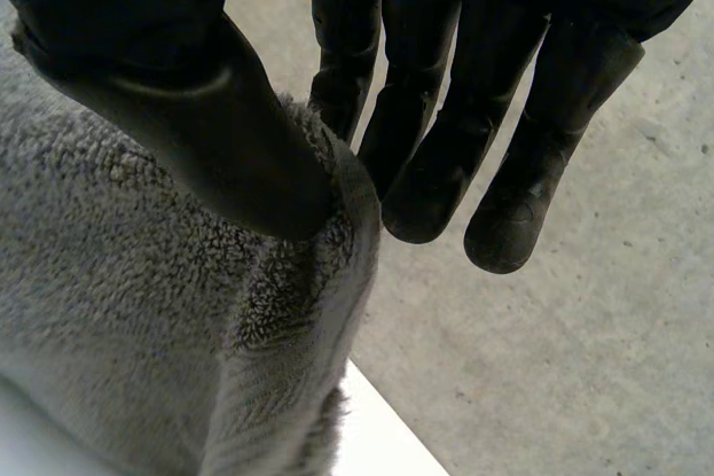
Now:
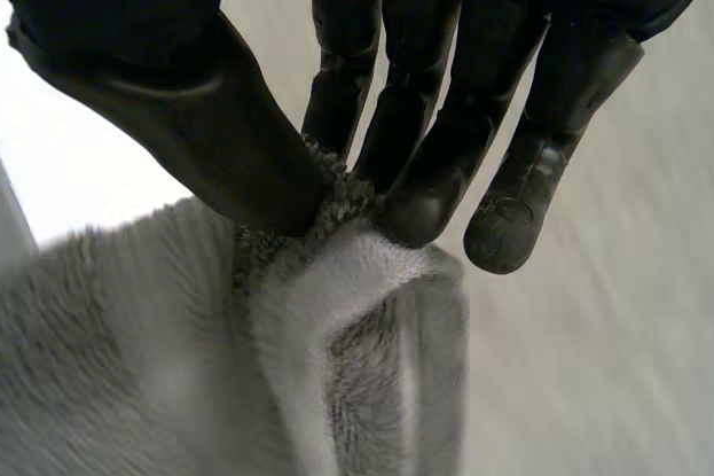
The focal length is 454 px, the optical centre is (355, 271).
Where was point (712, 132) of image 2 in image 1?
[576, 178]
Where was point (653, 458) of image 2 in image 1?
[635, 428]
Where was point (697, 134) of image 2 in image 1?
[567, 182]
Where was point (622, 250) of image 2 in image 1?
[550, 277]
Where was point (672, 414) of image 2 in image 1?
[634, 389]
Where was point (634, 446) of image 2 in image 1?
[617, 423]
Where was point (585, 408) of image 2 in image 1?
[570, 405]
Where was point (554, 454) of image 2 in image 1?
[561, 450]
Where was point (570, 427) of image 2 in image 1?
[564, 424]
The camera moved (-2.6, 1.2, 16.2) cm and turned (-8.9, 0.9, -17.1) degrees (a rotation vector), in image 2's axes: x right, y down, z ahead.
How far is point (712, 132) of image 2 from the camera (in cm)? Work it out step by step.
Match in image 1: (576, 178)
Lens distortion: small
Corrected for the turn = (576, 178) rotated by (8.9, -0.9, 17.1) degrees = (603, 175)
Disparity in x = 603 - 712 = -109 px
Pixels from centre = 603 - 355 = 248 px
Depth = (focal length · move right - pixels from centre · move ahead) / disparity = (454 · (-2.6) - 248 · 16.2) / (-109) = (-1180.4 - 4017.6) / (-109) = -5198 / (-109) = 47.7 cm
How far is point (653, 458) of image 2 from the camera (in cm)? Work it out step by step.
Match in image 1: (635, 428)
Lens distortion: small
Corrected for the turn = (635, 428) rotated by (8.9, -0.9, 17.1) degrees = (566, 421)
Disparity in x = 566 - 653 = -87 px
Pixels from centre = 566 - 355 = 211 px
Depth = (focal length · move right - pixels from centre · move ahead) / disparity = (454 · (-2.6) - 211 · 16.2) / (-87) = (-1180.4 - 3418.2) / (-87) = -4598.6 / (-87) = 52.9 cm
